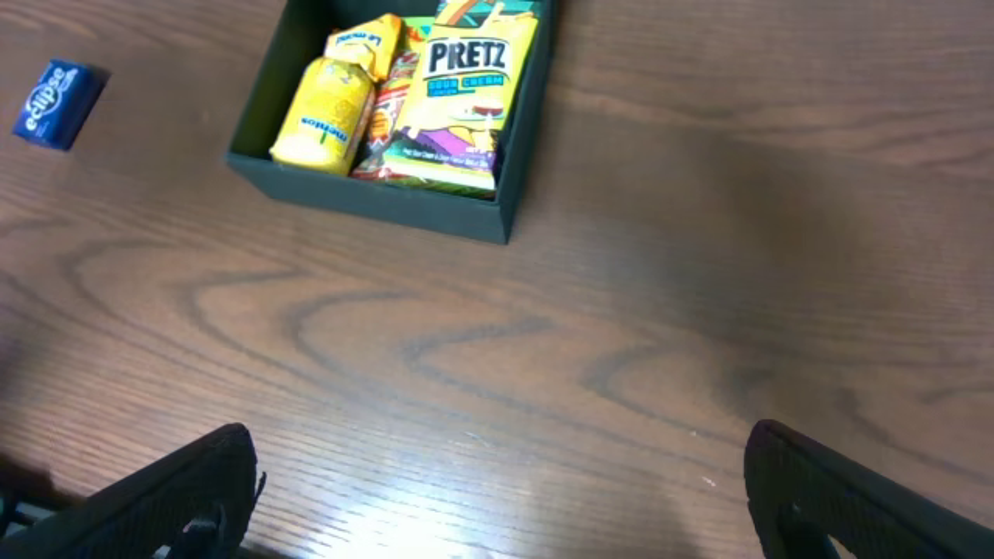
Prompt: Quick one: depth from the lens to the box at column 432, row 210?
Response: 35.6 cm

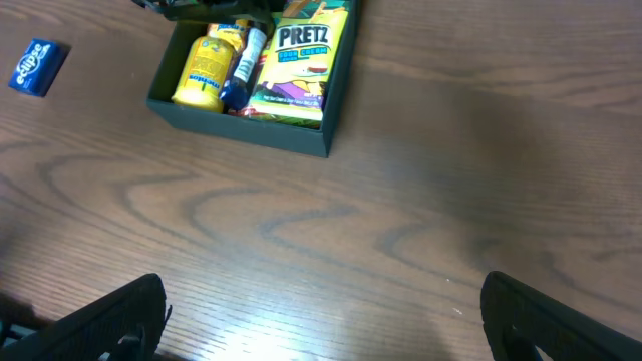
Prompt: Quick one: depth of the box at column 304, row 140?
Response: 35.1 cm

